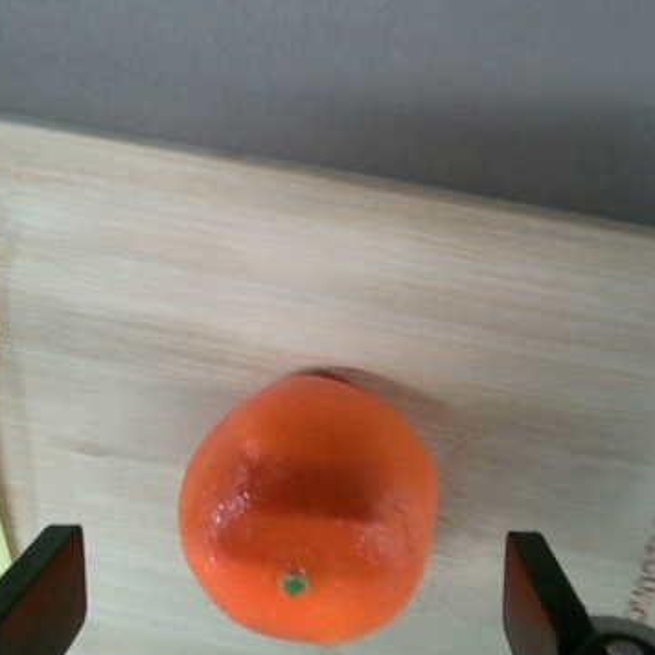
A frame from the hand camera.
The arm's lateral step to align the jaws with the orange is 0.2 centimeters right.
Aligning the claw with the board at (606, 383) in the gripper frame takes 9.2 centimeters right and 3.2 centimeters up.
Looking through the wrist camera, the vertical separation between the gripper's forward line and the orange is 1.0 centimeters up.
